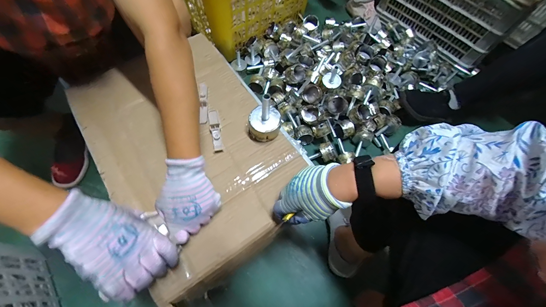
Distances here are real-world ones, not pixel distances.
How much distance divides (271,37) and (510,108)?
952 millimetres

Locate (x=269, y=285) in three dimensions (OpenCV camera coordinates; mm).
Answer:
(-9, 365, 645)

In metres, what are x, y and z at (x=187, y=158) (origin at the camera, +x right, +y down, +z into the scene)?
(-0.137, 0.008, 0.374)

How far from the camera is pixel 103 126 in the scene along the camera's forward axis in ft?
1.563

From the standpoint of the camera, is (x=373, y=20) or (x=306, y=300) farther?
(x=373, y=20)

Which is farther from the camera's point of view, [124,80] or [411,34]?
[411,34]

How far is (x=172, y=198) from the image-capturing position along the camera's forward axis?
0.352m

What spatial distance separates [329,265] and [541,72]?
864mm

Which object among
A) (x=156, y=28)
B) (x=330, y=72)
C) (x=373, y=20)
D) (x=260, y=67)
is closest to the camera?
(x=156, y=28)

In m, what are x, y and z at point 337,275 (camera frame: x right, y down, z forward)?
(0.173, 0.327, 0.629)

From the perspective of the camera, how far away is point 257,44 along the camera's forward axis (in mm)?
913

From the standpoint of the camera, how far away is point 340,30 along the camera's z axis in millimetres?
1072

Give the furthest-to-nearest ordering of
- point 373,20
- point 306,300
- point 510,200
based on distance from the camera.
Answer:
point 373,20, point 306,300, point 510,200

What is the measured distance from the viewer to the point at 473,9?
923 millimetres

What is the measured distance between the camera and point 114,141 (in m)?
0.466

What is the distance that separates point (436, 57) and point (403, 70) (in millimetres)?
188

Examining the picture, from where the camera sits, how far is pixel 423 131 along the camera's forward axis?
0.952 feet

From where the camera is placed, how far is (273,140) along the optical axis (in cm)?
47.8

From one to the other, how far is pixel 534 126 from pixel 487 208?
9.9 centimetres

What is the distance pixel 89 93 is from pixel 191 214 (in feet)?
1.307

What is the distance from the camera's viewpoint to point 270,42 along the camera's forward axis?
0.922 m

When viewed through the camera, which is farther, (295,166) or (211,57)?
(211,57)

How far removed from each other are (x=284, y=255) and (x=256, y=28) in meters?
0.870
